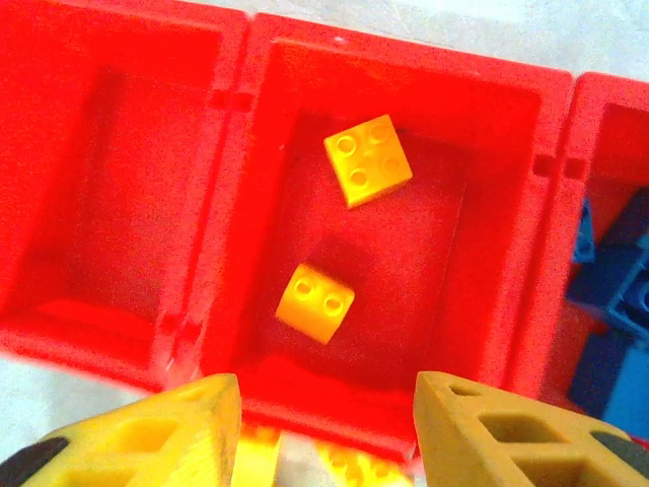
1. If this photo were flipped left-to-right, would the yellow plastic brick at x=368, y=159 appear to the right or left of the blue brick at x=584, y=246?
right
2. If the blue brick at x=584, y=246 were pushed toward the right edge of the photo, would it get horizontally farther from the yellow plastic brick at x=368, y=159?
yes
